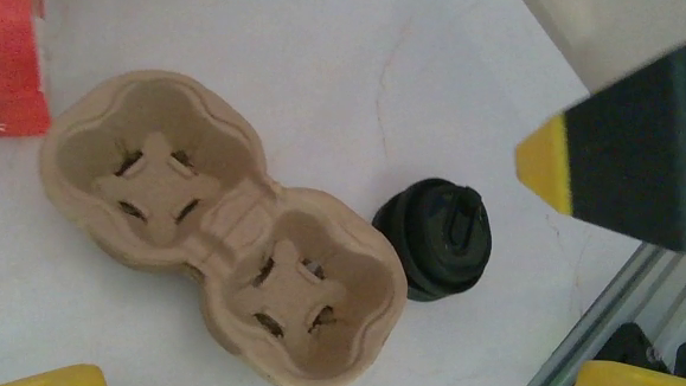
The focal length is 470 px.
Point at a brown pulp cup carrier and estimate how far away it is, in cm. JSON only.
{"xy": [151, 163], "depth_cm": 29.4}
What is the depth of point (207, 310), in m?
0.243
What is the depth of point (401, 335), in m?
0.350
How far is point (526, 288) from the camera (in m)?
0.415
